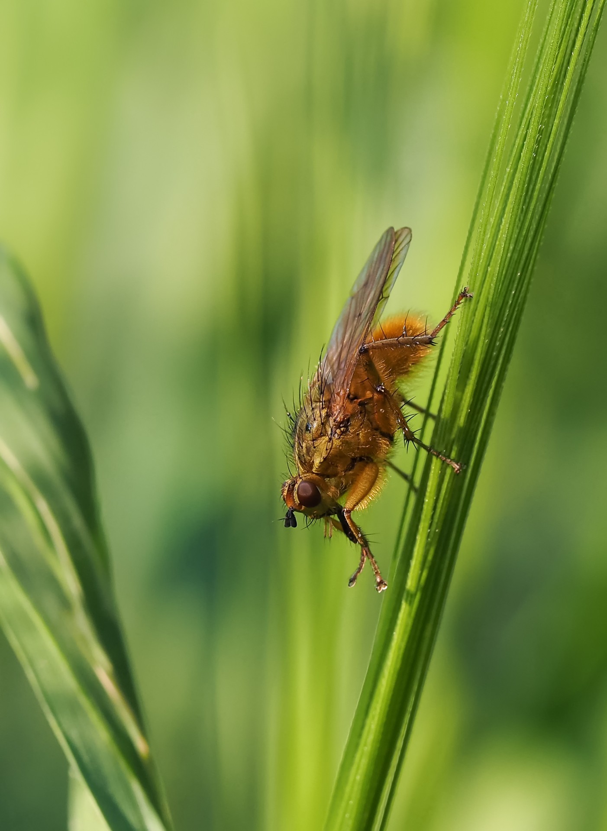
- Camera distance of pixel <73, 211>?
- 1.8 inches
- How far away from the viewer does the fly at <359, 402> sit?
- 1.5 inches
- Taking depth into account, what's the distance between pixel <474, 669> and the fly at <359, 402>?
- 0.4 inches
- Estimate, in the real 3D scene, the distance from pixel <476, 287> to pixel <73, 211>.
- 0.9 inches
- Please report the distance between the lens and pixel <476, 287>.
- 1.1 inches
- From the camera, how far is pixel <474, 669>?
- 1.6 inches
